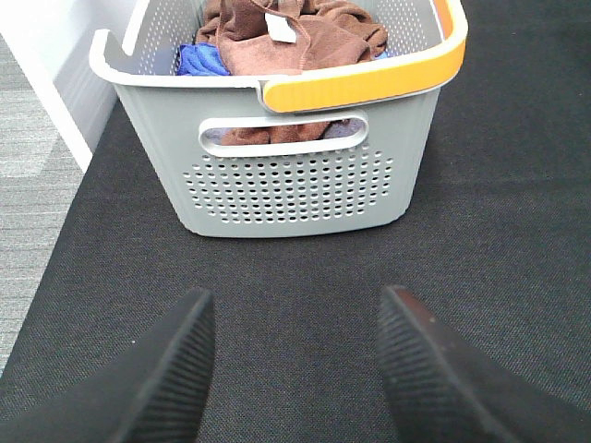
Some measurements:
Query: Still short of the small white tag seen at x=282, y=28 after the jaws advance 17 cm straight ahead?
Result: yep
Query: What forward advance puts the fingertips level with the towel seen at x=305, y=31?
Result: 40.8 cm
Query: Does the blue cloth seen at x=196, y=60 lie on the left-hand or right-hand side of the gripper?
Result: left
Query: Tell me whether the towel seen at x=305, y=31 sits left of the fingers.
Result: nope
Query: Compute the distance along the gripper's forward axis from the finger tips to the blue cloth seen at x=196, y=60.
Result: 42.2 cm
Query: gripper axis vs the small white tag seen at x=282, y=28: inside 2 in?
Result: nope
